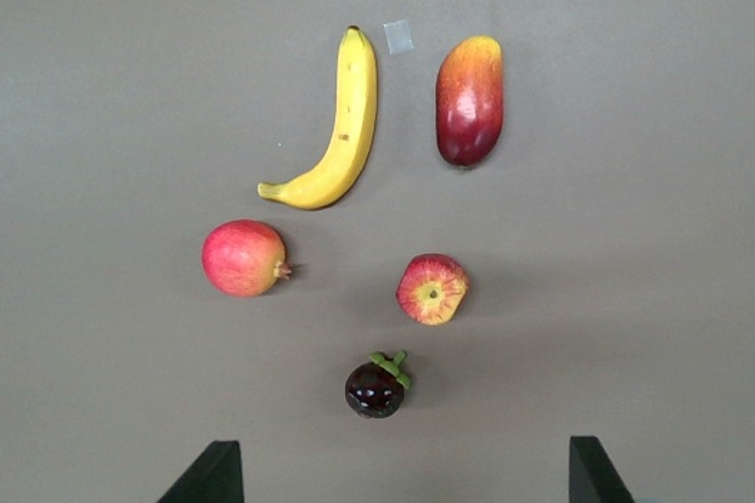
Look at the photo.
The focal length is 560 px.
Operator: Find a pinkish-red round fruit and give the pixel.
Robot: <244, 260>
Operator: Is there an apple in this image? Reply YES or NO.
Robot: YES
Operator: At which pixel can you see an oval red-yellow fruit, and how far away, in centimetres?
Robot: <469, 101>, 50.0 centimeters
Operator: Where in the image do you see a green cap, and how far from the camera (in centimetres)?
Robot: <388, 367>, 56.9 centimeters
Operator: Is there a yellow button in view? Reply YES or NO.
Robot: NO
